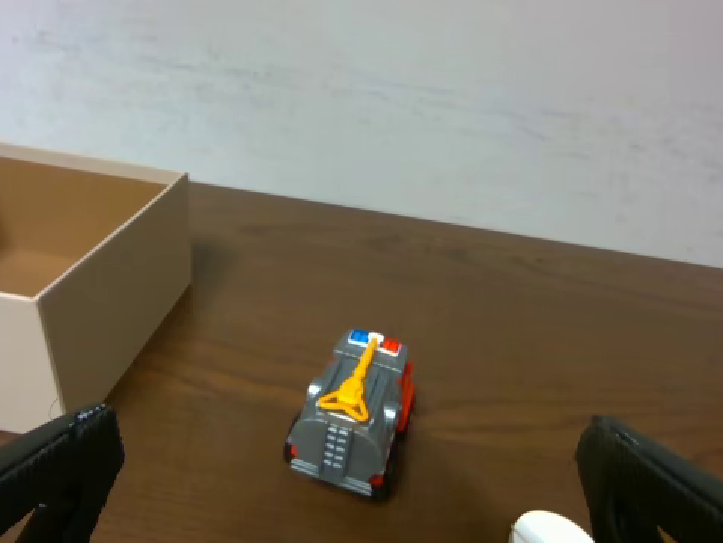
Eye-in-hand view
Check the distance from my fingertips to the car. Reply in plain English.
My estimate: 0.149 meters.

